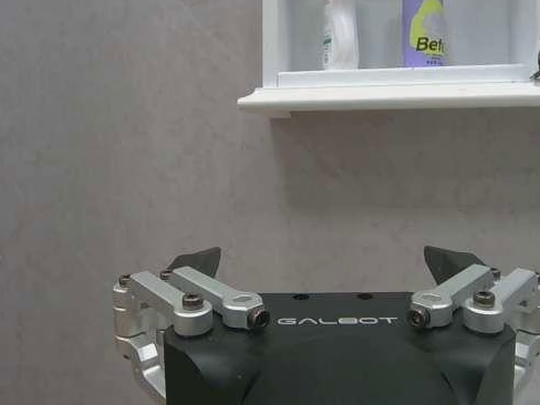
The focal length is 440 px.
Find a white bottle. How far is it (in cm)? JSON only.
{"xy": [338, 8], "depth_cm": 48.5}
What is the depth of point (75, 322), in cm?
63.6
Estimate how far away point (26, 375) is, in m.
0.65
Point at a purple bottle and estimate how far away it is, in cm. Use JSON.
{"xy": [423, 16], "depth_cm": 46.6}
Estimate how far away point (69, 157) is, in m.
0.64
